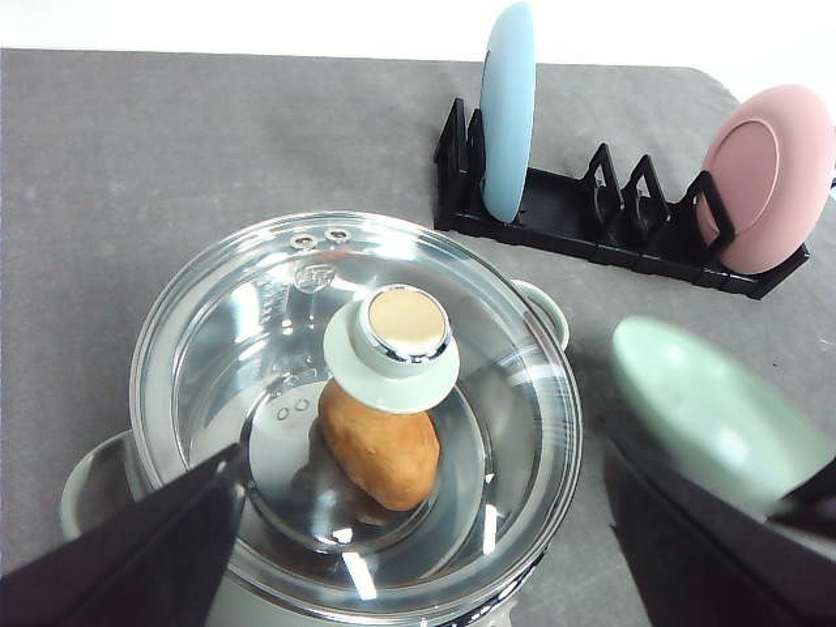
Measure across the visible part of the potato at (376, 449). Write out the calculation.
Physical size ≈ 7.4 cm
Edges: (323, 431), (435, 470)
Size in the image = √((435 - 323)² + (470 - 431)²) = 119 px
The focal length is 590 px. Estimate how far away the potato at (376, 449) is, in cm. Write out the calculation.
Distance from the camera = focal length · physical size / size in the image = 590 · 7.4 / 119 = 36.7 cm
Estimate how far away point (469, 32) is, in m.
0.827
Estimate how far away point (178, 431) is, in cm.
29.3
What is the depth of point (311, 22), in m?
0.720
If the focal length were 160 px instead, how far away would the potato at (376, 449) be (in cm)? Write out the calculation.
Distance from the camera = focal length · physical size / size in the image = 160 · 7.4 / 119 = 9.9 cm
